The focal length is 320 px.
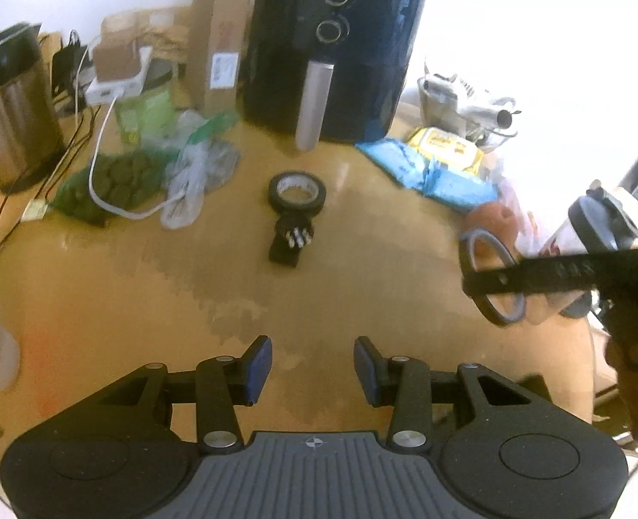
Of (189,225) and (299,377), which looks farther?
(189,225)

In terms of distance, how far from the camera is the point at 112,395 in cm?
7.1

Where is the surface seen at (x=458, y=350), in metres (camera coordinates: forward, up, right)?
(0.316, -0.098, 0.152)

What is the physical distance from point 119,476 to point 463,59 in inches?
31.64

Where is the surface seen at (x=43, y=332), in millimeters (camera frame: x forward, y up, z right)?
(238, -73, -290)

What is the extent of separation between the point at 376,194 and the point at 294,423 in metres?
0.318

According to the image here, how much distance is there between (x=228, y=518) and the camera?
0.117 ft

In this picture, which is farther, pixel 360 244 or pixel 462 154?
pixel 462 154

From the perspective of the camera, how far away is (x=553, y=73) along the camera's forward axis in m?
0.503

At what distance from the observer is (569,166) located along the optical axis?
40.2 cm

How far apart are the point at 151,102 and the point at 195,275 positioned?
0.265 metres

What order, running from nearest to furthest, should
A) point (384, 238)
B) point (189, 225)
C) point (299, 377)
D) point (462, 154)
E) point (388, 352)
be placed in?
point (299, 377) → point (388, 352) → point (189, 225) → point (384, 238) → point (462, 154)

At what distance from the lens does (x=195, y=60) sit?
18.09 inches

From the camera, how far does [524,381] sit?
0.230 meters

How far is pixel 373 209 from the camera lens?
0.420 metres

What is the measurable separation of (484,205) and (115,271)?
0.458 m

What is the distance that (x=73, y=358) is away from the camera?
23.4cm

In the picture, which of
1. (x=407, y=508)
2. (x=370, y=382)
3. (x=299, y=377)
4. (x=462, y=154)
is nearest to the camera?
(x=407, y=508)

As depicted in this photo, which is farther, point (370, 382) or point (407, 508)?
point (370, 382)

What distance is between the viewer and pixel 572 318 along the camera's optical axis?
37.0 centimetres

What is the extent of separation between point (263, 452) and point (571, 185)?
0.582 m

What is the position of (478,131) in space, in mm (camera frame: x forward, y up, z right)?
(489, 230, 284)

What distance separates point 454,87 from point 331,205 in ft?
0.967
